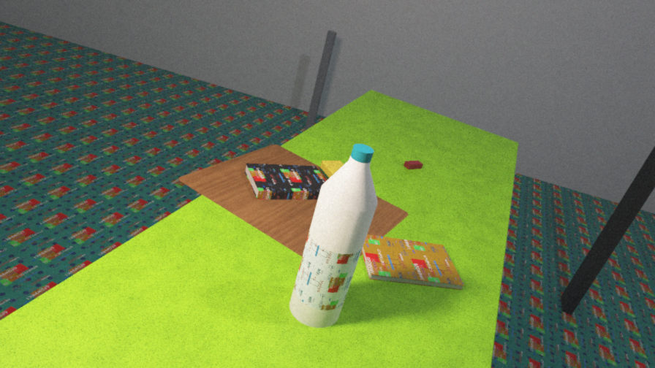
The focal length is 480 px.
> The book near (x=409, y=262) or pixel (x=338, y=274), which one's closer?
The closer one is pixel (x=338, y=274).
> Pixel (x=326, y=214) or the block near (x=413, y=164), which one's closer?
The closer one is pixel (x=326, y=214).
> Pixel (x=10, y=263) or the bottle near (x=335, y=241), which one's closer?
The closer one is the bottle near (x=335, y=241).
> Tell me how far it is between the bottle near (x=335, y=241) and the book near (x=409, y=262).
I'd say 339 mm.
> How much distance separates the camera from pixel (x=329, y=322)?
787 mm.
